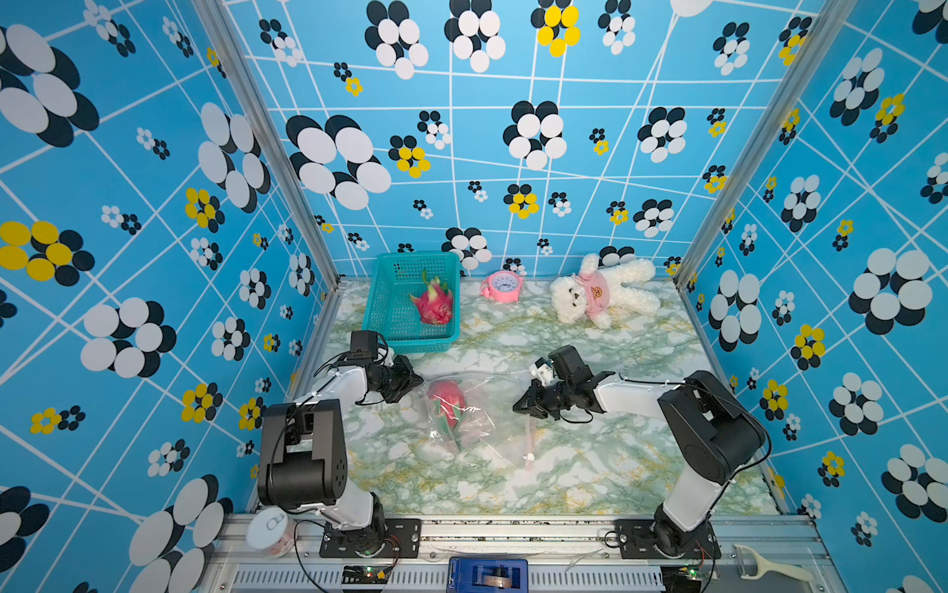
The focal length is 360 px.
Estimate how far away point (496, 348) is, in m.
1.059
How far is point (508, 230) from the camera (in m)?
1.137
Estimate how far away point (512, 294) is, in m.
1.155
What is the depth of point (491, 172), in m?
0.982
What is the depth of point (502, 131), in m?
0.902
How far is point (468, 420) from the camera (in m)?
0.909
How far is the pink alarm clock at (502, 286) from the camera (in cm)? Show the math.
Edges: (480, 286), (523, 286)
Real size ~ 13.8 cm
Size in pixels = 523 - 480 = 43 px
Distance from the camera = focal length * real size / size in pixels = 360 * 13.8 / 43 = 115.5 cm
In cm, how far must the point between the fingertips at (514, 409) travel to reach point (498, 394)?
7.4
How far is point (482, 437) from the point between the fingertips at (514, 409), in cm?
10.8
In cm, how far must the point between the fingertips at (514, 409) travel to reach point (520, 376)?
11.0
